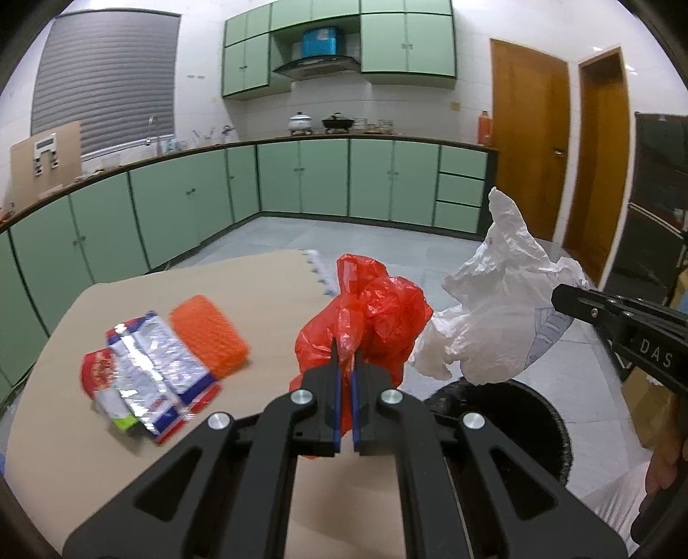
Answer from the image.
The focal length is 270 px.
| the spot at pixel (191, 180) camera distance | 158.5 cm. |
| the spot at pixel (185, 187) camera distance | 154.7 cm. |
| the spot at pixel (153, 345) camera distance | 21.0 cm. |
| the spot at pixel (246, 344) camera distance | 28.4 cm. |
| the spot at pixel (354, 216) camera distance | 225.6 cm. |
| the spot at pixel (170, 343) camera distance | 22.2 cm. |
